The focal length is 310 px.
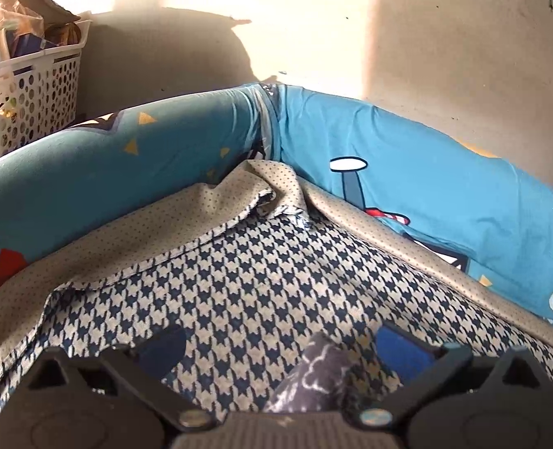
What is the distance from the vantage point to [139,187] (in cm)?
34.8

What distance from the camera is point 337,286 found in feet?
1.097

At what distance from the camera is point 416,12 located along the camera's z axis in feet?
1.898

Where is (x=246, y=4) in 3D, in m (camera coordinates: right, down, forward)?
(-0.067, -0.469, 0.525)

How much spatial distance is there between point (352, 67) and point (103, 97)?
0.571 m

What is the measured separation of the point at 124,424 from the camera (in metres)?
0.050

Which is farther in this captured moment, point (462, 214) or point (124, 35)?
point (124, 35)

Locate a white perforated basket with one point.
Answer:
(27, 91)

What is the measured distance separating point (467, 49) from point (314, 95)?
0.591 m

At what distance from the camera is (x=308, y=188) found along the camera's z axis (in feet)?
1.500

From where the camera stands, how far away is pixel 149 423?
5.2cm

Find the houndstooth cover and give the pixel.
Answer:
(258,284)

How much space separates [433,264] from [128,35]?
70.1 cm

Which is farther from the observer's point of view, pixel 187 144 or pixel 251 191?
pixel 251 191

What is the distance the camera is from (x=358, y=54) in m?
0.634

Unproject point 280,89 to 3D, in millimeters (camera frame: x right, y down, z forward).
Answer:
(6, -237, 502)

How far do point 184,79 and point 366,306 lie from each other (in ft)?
1.879

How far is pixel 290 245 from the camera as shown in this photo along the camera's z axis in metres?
0.392
